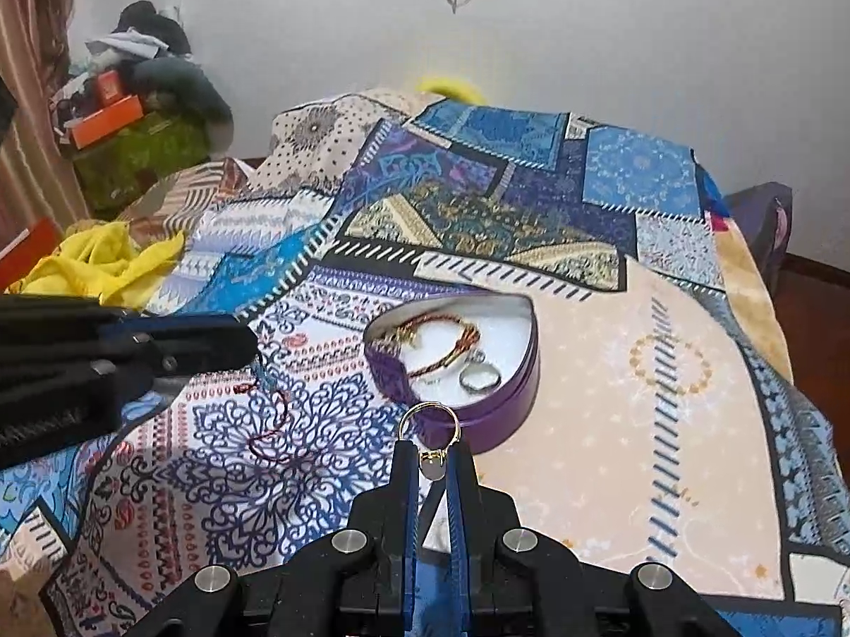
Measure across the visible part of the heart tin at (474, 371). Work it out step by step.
Real size ≈ 9.3 cm
Edge pixels: (375, 384), (539, 364)
Size in pixels = √((539 - 375)² + (384 - 364)²) = 165 px
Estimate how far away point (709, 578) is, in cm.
13.0
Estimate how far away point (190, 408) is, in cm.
23.5
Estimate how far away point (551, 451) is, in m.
0.20
